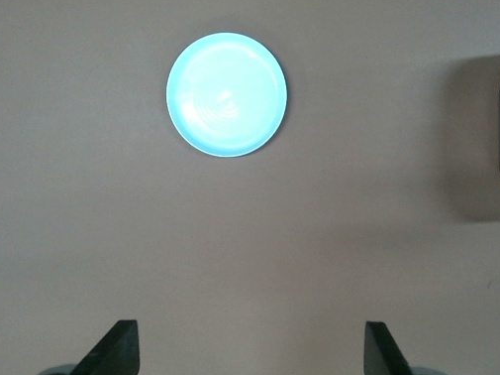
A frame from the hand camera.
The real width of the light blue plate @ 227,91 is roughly 18.4 centimeters.
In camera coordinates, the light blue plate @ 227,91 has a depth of 59.6 centimeters.
